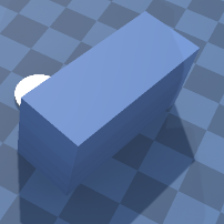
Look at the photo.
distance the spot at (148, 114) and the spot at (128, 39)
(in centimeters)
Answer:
3.4 centimeters
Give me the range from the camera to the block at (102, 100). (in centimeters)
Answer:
19.3 centimeters
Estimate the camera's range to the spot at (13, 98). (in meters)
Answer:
0.232 meters
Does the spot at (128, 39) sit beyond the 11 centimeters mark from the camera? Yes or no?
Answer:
Yes
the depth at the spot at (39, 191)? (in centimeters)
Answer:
20.4 centimeters
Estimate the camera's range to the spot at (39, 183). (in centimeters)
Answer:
20.7 centimeters
